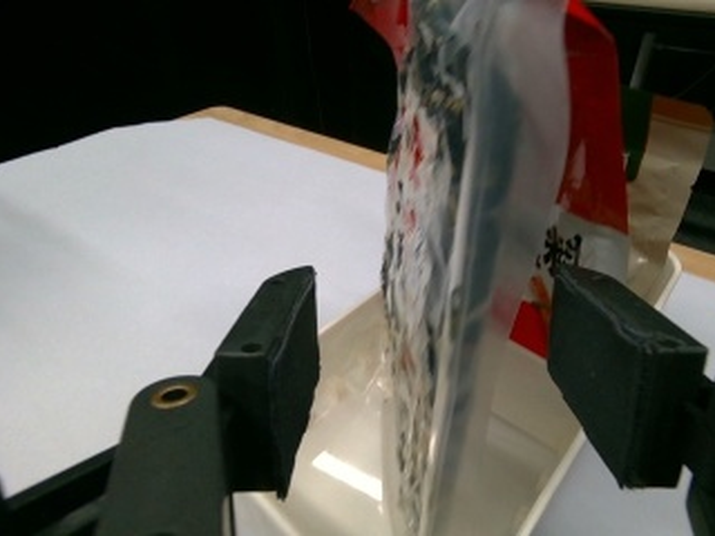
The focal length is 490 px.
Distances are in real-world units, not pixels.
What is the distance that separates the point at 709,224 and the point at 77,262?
6.168ft

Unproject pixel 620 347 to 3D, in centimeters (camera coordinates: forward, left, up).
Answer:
(7.1, -4.0, -1.2)

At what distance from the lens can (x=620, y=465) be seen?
72 millimetres

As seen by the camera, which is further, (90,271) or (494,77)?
(90,271)

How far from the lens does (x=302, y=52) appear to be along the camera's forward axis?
1575mm

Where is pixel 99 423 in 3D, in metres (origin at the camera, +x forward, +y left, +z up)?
(0.294, 0.150, -0.091)

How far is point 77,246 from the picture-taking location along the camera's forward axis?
44.9cm

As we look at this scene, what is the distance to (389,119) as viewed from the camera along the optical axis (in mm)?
1721

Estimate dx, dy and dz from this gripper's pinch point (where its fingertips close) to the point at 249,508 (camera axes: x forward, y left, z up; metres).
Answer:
(0.129, 0.069, -0.111)

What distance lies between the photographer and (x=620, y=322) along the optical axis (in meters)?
0.073

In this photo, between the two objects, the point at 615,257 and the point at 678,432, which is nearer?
the point at 678,432

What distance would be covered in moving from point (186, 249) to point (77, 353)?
0.423 feet

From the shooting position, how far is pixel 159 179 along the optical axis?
553mm

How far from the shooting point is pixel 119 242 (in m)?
0.453

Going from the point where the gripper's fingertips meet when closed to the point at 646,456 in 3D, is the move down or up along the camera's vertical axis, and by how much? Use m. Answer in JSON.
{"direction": "down", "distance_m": 0.021}

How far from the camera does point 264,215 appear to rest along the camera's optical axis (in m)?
0.478

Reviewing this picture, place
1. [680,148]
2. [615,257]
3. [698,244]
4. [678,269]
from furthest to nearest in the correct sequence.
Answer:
[698,244] > [678,269] > [680,148] > [615,257]

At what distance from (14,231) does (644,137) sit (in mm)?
520

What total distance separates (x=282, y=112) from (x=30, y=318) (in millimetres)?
1393

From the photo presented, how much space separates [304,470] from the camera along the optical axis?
25.6cm

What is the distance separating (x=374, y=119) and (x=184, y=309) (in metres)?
1.513

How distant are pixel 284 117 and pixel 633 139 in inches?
61.12

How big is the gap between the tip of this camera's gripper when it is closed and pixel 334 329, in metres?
0.167

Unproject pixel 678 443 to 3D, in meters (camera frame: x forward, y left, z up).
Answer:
(0.068, -0.047, -0.026)

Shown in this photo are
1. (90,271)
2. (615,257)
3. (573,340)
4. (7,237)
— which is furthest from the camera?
(7,237)

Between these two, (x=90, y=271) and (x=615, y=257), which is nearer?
(x=615, y=257)

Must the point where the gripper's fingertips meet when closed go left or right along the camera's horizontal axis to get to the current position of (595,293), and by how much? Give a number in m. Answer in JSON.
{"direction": "right", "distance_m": 0.025}
